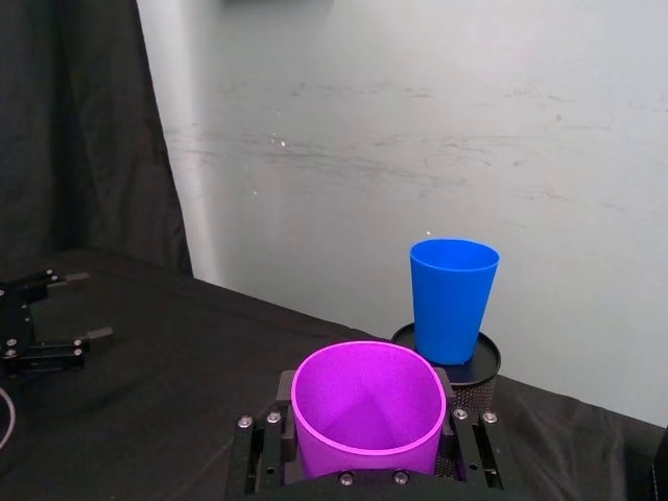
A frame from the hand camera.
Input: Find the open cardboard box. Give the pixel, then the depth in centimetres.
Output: There isn't an open cardboard box in this view.
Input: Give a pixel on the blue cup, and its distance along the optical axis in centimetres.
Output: column 451, row 297, 28 centimetres
